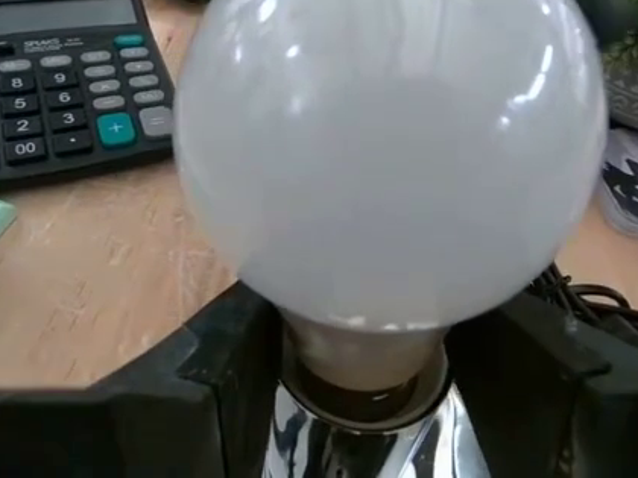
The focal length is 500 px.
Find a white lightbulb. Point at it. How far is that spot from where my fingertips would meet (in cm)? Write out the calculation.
Where the fingertips would meet: pixel (359, 285), depth ≈ 10.9 cm
White lightbulb: pixel (391, 99), depth ≈ 5.5 cm
Forward = object depth − fingertip depth = 5.5 − 10.9 = -5.4 cm
Right of the fingertips ≈ -0.2 cm
Down from the fingertips ≈ -3.0 cm
Straight-line distance = √(forward² + right² + down²) = √((-5.4)² + (-0.2)² + (-3.0)²) = 6.2 cm
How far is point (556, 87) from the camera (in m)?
0.058
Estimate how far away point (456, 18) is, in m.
0.057
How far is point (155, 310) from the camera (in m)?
0.197
